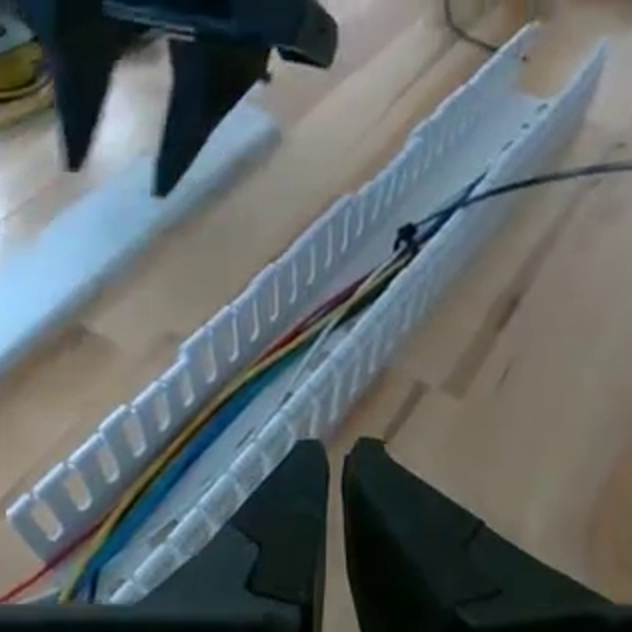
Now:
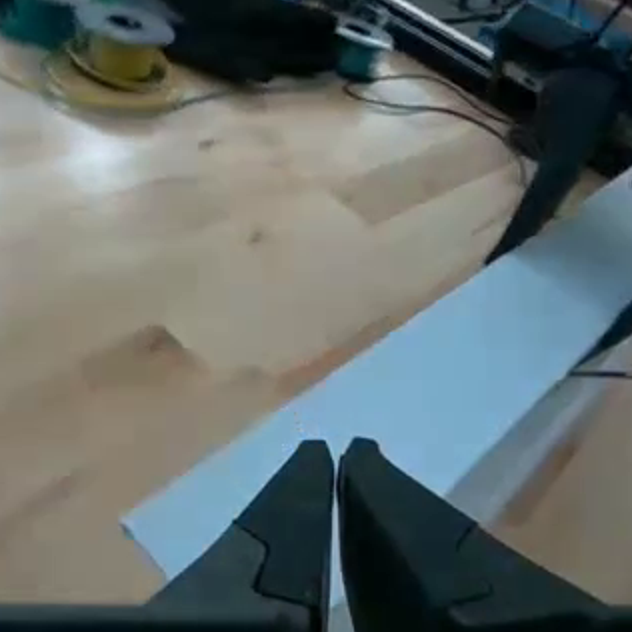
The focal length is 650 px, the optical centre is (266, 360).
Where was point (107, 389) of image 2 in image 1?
[33, 396]
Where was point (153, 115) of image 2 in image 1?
[45, 112]
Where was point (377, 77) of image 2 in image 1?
out of view
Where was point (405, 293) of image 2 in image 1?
[319, 196]
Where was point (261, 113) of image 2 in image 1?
[154, 63]
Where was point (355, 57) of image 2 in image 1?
out of view
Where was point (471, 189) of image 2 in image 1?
[388, 53]
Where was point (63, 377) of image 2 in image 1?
out of view
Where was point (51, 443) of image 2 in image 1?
out of view
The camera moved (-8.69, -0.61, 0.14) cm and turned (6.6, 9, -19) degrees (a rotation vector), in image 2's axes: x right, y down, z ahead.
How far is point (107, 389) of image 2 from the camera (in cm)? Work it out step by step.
Same point in image 1: (33, 396)
Lens distortion: small
Corrected for the turn = (33, 396) rotated by (-6.6, -9, 19) degrees = (-102, 374)
Parallax in x = -102 - 107 = -209 px
Pixels from centre = -102 - 266 = -368 px
Depth = (focal length * move right - pixels from centre * move ahead) / parallax = (650 * (-8.69) - (-368) * 0.14) / (-209) = (-5648.5 - (-51.52)) / (-209) = -5596.98 / (-209) = 26.8 cm
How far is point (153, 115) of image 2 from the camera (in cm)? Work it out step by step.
Same point in image 1: (45, 112)
Lens distortion: small
Corrected for the turn = (45, 112) rotated by (-6.6, -9, 19) degrees = (23, 107)
Parallax in x = 23 - 153 = -130 px
Pixels from centre = 23 - 266 = -243 px
Depth = (focal length * move right - pixels from centre * move ahead) / parallax = (650 * (-8.69) - (-243) * 0.14) / (-130) = (-5648.5 - (-34.02)) / (-130) = -5614.48 / (-130) = 43.2 cm
